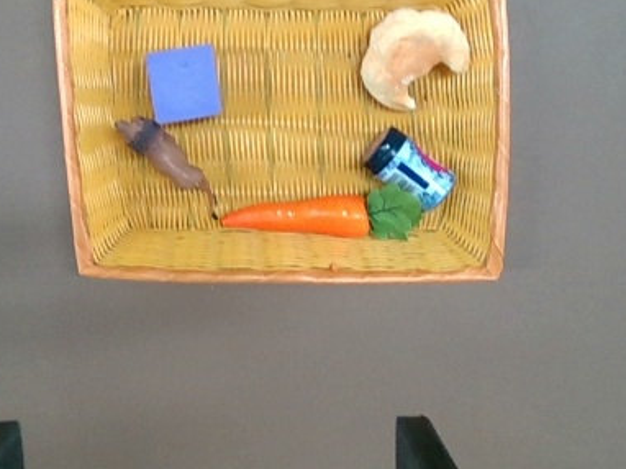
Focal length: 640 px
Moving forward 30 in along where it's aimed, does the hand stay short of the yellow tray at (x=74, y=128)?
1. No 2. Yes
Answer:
1. No
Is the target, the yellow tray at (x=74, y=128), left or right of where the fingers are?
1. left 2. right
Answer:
1. left
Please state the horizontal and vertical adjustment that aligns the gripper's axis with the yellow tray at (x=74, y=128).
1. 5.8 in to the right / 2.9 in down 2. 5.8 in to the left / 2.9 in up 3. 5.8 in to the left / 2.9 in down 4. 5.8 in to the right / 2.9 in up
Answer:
2. 5.8 in to the left / 2.9 in up
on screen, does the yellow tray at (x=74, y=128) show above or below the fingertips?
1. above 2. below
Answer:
1. above
